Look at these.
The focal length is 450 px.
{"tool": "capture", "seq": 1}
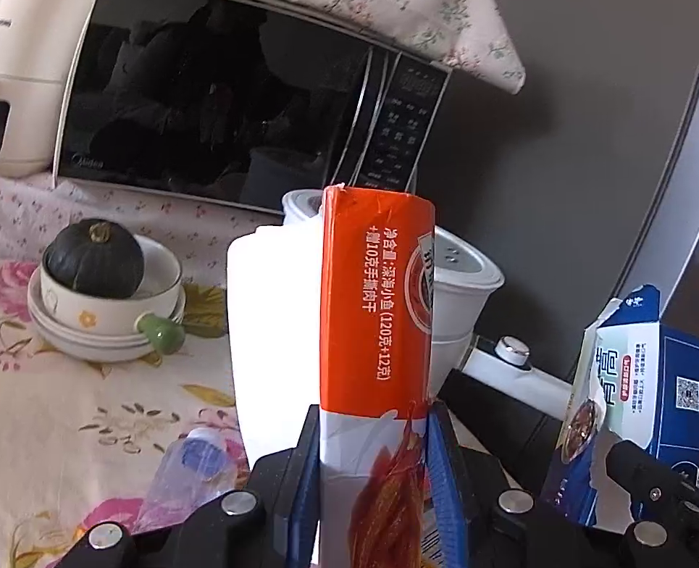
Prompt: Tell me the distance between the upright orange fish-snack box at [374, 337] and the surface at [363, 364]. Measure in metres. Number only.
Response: 0.007

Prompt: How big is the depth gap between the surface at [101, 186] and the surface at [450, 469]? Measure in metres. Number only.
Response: 0.419

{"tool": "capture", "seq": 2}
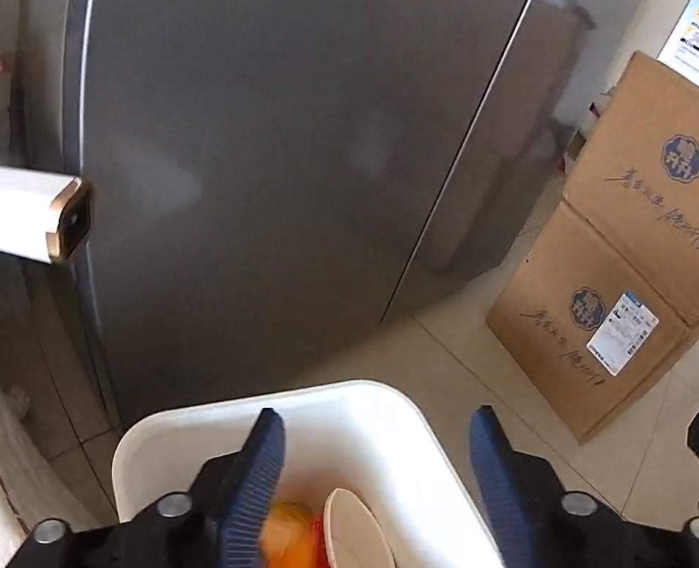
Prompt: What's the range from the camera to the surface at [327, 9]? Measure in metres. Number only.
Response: 0.253

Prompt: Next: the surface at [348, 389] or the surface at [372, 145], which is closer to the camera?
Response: surface at [348, 389]

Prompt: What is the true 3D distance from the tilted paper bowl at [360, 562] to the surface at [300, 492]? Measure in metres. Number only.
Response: 0.098

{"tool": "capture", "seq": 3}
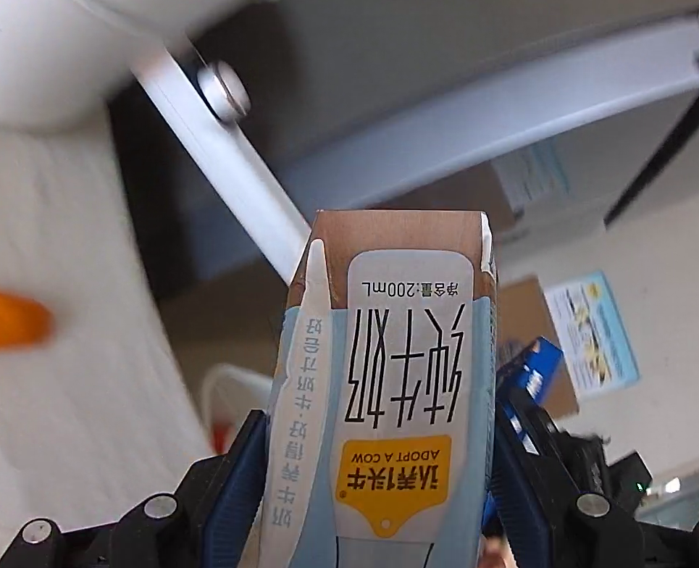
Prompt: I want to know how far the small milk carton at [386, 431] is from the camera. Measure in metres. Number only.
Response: 0.097

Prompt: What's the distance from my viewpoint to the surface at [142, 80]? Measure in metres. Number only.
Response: 0.254

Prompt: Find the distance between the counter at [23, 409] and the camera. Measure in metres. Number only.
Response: 0.179

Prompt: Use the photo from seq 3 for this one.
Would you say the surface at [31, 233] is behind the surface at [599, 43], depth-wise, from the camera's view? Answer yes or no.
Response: No.

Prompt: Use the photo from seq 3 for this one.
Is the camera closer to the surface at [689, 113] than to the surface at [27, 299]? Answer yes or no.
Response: No.

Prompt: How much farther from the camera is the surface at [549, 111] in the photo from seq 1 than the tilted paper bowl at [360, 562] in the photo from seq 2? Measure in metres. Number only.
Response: 0.250

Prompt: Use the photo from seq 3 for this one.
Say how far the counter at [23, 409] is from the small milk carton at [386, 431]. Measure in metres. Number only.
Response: 0.198

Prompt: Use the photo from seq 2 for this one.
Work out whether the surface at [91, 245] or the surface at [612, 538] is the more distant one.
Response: surface at [91, 245]

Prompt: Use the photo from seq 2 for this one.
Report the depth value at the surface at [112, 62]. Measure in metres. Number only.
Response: 0.186

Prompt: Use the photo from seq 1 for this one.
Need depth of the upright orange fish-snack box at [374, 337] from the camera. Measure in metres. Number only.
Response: 0.100

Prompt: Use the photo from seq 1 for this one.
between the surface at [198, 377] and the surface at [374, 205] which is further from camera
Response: surface at [198, 377]

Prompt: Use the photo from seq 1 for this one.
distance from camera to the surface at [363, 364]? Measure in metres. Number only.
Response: 0.099

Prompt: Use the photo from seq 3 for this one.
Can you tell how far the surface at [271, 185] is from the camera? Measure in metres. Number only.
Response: 0.320

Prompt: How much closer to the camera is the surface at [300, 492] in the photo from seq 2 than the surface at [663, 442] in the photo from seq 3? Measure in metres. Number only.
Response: 1.684

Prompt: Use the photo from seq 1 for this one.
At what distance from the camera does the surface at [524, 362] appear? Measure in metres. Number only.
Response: 0.428

